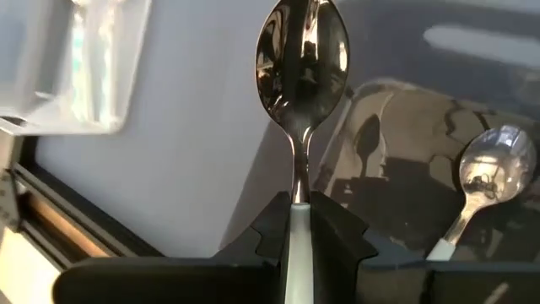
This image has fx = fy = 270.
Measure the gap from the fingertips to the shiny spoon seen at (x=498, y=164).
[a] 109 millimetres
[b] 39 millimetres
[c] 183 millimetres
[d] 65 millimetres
[a] 109 millimetres
